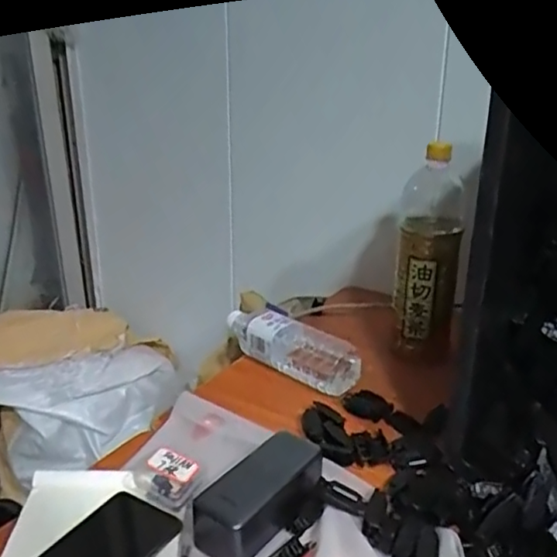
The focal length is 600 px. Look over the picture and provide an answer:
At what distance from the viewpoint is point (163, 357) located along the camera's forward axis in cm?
126.3

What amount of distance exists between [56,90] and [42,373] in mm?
519

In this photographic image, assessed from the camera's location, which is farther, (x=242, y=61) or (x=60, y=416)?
(x=60, y=416)

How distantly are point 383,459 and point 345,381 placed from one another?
4.91 inches

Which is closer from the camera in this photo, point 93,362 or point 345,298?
point 345,298

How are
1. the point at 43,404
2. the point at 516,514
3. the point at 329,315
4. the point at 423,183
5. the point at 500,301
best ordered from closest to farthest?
1. the point at 516,514
2. the point at 500,301
3. the point at 423,183
4. the point at 329,315
5. the point at 43,404

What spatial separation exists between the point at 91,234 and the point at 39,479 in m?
0.794

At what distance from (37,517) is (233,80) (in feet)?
2.350

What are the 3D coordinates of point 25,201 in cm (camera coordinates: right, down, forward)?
(-48.9, -14.9, 115.2)

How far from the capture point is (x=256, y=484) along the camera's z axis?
516mm

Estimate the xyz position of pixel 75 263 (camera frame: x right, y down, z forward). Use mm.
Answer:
(-433, -33, 1272)

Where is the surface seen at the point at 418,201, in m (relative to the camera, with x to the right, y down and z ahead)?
(0.176, -0.096, 0.750)

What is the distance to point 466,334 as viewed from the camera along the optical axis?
530mm

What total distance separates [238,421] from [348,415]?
0.413 feet

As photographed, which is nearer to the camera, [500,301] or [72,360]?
[500,301]

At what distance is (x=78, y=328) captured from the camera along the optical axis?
1.134 metres

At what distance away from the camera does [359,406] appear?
0.701m

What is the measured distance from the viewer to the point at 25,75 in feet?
3.572

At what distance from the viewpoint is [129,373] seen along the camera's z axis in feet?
3.832

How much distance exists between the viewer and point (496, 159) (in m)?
0.475

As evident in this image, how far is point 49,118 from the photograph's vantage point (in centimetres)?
113.4

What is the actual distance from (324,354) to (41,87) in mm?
768

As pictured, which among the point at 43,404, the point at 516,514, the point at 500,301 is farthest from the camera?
the point at 43,404
